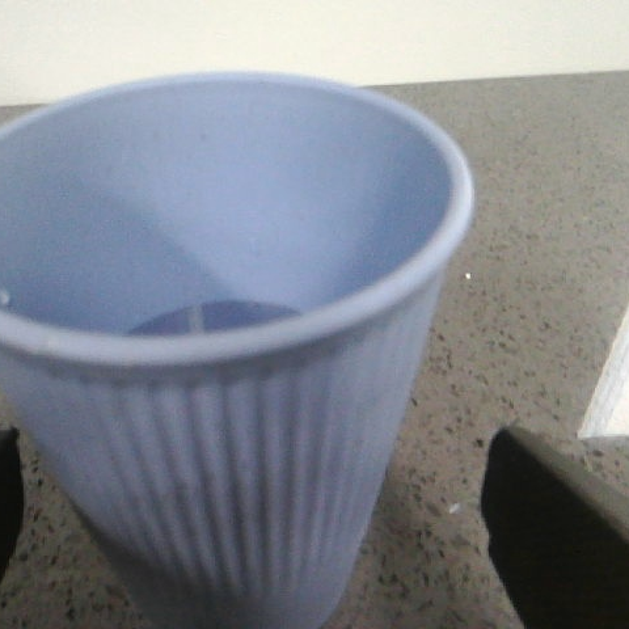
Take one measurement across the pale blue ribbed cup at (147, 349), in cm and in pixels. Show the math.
Physical span ~ 9.0 cm
Edge pixels: (89, 525), (241, 73)
Apparent span = sqrt((241 - 89)**2 + (525 - 73)**2) = 477 px
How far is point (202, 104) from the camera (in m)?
0.132
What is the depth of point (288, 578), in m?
0.118
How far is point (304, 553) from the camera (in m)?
0.114
